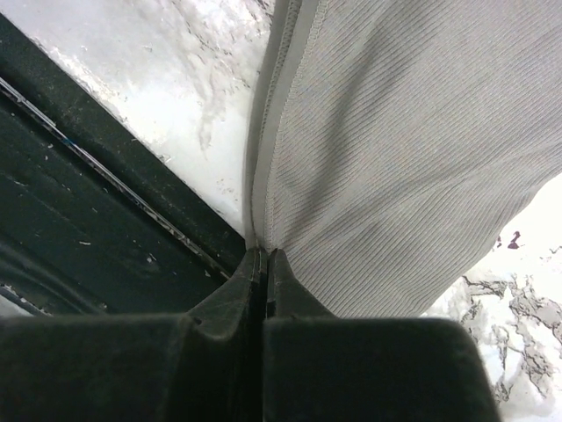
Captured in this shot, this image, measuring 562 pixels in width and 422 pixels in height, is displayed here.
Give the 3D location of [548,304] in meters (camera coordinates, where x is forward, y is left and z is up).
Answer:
(0.189, -0.147, -0.051)

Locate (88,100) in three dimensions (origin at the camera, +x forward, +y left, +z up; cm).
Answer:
(12.4, 7.1, 4.1)

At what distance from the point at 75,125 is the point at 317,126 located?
0.092 meters

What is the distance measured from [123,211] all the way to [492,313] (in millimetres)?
191

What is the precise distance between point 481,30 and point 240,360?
152 mm

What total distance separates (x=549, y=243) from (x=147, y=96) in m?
0.203

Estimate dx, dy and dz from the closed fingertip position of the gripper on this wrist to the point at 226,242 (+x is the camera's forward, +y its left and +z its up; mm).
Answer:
(1, 19, 7)

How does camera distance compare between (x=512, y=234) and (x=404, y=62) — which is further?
(x=512, y=234)

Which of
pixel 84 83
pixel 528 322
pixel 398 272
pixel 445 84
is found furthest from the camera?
pixel 528 322

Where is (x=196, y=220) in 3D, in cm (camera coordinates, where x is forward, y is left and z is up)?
(14.5, 3.7, -0.3)

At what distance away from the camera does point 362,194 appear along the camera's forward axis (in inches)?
5.86

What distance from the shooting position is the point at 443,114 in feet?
0.476

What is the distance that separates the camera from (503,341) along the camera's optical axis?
0.192 metres

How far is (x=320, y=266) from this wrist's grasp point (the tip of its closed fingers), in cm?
2.5

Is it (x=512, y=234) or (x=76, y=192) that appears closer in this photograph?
(x=76, y=192)

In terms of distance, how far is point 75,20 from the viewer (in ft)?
0.376

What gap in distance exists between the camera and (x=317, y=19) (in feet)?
0.404

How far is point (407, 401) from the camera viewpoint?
0.097 ft

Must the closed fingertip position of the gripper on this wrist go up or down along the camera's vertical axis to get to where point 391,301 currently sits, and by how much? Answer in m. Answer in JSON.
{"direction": "down", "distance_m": 0.023}

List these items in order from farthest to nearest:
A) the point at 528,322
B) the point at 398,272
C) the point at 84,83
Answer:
1. the point at 528,322
2. the point at 398,272
3. the point at 84,83

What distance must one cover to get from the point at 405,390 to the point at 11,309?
0.545 feet

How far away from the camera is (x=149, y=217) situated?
0.142 m

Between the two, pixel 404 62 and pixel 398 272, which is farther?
pixel 398 272

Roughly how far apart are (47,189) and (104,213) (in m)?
0.022

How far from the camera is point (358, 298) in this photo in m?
0.163

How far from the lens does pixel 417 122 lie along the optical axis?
0.144 m

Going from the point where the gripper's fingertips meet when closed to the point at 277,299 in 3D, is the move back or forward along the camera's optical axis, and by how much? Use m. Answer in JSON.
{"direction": "back", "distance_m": 0.059}
